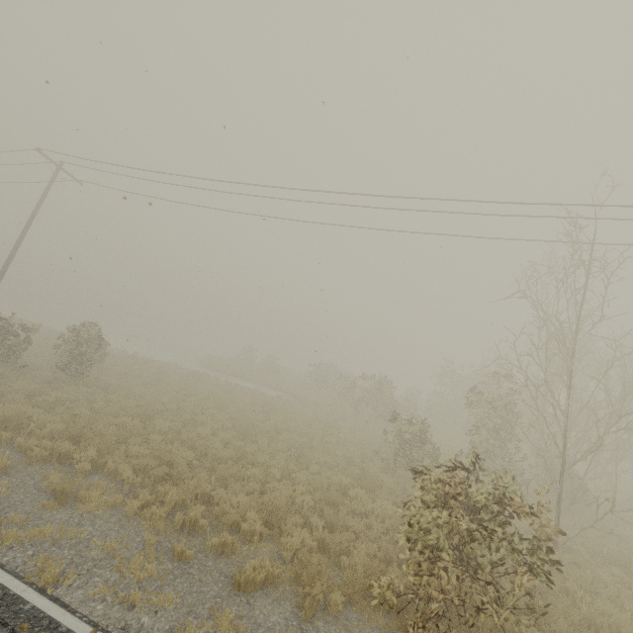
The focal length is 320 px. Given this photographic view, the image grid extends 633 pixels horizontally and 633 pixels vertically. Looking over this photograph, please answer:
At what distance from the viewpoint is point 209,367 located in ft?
111

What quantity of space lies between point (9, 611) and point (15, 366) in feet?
53.7

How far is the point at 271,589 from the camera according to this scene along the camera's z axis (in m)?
6.07

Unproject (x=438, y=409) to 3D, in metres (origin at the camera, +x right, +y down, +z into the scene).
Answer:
(10.80, 8.26, 27.98)

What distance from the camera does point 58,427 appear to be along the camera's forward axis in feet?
33.8

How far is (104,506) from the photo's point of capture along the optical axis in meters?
7.26

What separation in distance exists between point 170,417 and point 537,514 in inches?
539

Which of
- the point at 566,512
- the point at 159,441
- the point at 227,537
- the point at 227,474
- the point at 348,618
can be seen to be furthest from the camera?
the point at 566,512

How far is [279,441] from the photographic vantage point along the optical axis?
14.4 m

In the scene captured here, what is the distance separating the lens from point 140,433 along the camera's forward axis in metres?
11.4

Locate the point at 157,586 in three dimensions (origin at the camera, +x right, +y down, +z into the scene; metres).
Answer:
(-2.80, 4.76, 5.59)

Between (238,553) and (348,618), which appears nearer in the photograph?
(348,618)

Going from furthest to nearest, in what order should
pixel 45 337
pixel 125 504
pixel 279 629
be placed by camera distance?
pixel 45 337
pixel 125 504
pixel 279 629

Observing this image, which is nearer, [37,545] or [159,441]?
[37,545]

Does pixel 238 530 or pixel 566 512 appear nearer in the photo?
pixel 238 530

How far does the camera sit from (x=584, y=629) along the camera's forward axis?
654cm

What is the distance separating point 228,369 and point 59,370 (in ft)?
60.0

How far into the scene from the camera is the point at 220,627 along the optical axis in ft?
16.6

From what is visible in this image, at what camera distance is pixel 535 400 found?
11.0 m

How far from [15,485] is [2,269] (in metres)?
15.8

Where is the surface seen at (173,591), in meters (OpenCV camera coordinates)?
(-2.50, 4.82, 5.54)

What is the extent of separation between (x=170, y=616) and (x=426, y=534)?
450 centimetres
